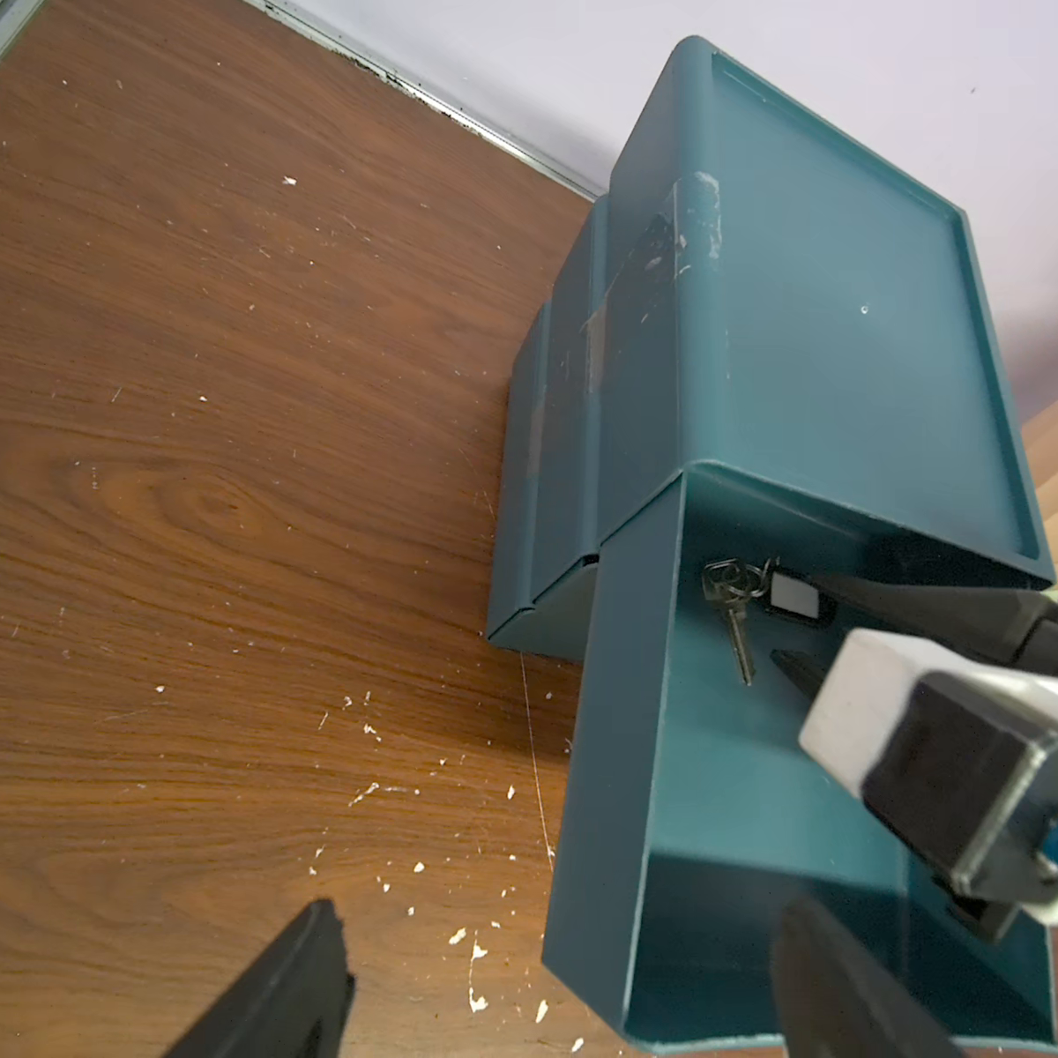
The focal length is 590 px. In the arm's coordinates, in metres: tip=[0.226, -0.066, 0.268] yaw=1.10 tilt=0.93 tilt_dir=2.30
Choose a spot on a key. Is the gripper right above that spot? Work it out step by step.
Key: pixel (729, 578)
Going straight down, the gripper lands at: (342, 852)
Offset right in the image ≈ 0.128 m
Offset up in the image ≈ 0.106 m
Image right, in the arm's axes = (cos(yaw), sin(yaw)) = (cos(1.10), sin(1.10)) = (0.454, 0.891)
Image up, in the arm's axes = (-sin(yaw), cos(yaw)) = (-0.891, 0.454)
Move = offset right × image right + offset up × image up = 0.128 × (0.454, 0.891) + 0.106 × (-0.891, 0.454) = (-0.036, 0.162) m
Target = tip + move = (0.226, -0.066) + (-0.036, 0.162) = (0.190, 0.096) m
Distance to move = √((-0.036)² + 0.162²) = 0.166 m
Lined up (within 0.02 m)? 0.166 ≥ 0.02, so no
